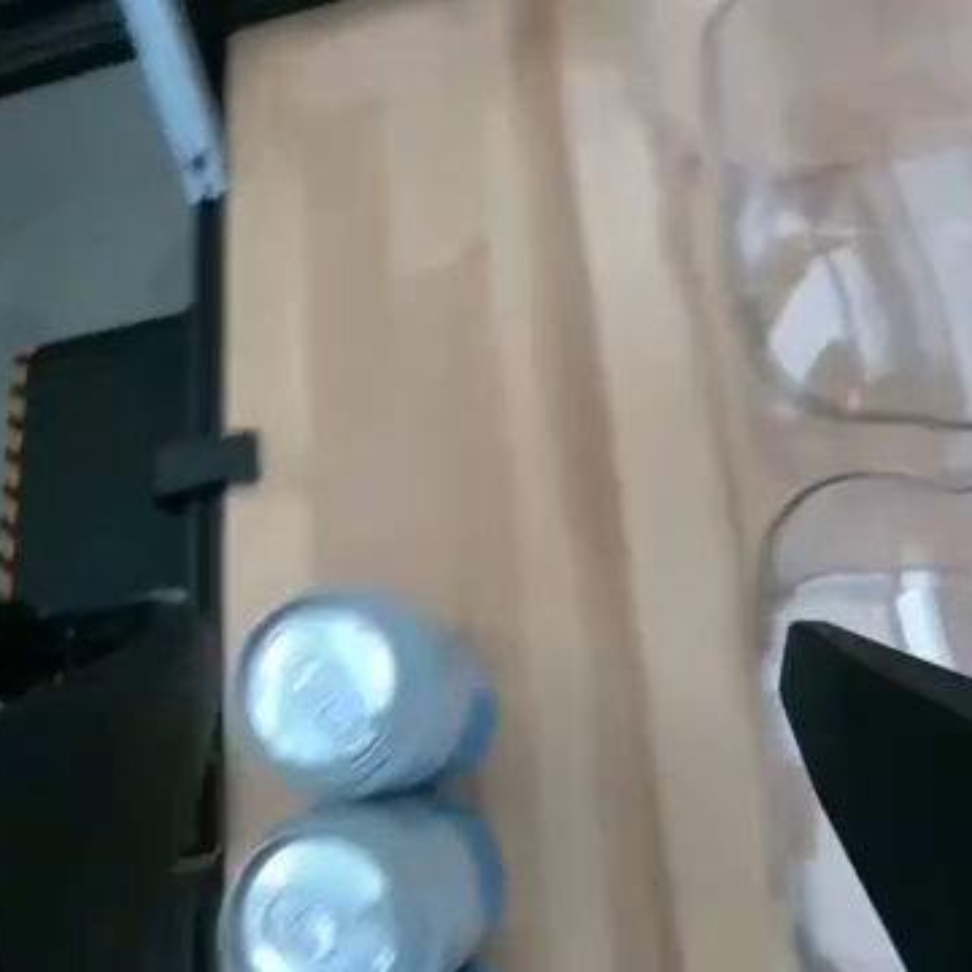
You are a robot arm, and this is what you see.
[request] So if I just push forward from here, do I pass within 4.1 centimetres of the plain silver-topped can at (365, 703)? Yes or no?
[reply] No
[request] Distance the end effector must still advance to come level with the plain silver-topped can at (365, 703) in centimetres?
[reply] 12 centimetres
